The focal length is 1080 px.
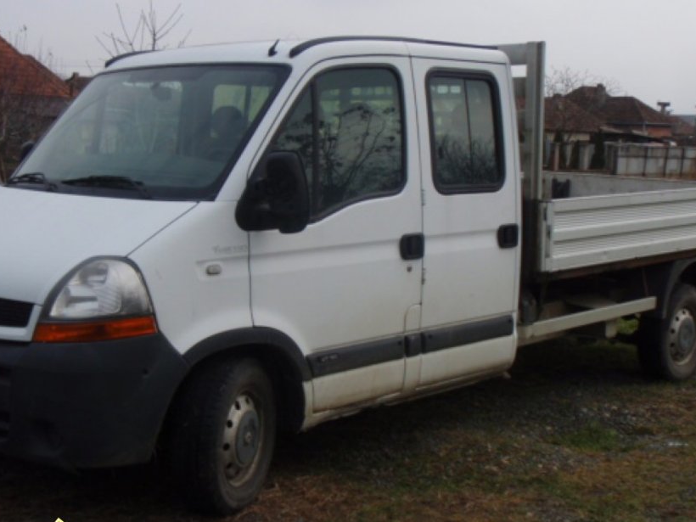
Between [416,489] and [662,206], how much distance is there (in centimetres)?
309

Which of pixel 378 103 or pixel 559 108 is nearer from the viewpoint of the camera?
pixel 378 103

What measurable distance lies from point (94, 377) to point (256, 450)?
41.3 inches

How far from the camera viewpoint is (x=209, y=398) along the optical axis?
16.0 feet

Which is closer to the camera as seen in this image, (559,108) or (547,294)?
(547,294)

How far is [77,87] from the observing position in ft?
64.7

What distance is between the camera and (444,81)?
6102 millimetres

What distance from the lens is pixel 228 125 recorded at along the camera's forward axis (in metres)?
5.25

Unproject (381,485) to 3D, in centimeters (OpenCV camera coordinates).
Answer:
(18, 118, 567)

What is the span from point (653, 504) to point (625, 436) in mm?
1276

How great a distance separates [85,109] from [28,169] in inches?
18.4

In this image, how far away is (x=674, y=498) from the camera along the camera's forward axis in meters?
5.63

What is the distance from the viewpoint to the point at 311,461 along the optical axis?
19.7 feet

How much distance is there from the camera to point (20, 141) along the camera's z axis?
16543 millimetres

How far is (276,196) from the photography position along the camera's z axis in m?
4.93

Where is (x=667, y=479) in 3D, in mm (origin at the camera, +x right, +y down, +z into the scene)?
(1752, 1200, 5911)

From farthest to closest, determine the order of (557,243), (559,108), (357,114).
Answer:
(559,108) > (557,243) > (357,114)

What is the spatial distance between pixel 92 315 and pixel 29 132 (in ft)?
43.5

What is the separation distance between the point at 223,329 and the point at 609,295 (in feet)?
12.8

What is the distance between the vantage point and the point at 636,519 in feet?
17.4

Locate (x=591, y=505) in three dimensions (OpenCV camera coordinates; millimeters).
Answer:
(1234, 1240, 5470)

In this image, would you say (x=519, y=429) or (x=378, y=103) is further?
(x=519, y=429)

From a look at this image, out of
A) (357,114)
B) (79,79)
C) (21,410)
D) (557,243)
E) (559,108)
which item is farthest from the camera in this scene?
(559,108)
